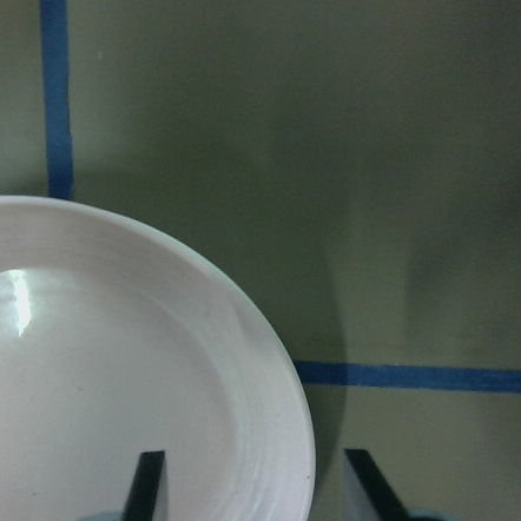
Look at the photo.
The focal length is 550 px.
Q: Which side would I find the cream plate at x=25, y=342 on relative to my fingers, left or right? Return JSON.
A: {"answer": "left"}
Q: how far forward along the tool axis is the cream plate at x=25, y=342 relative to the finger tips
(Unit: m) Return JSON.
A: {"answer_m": 0.080}
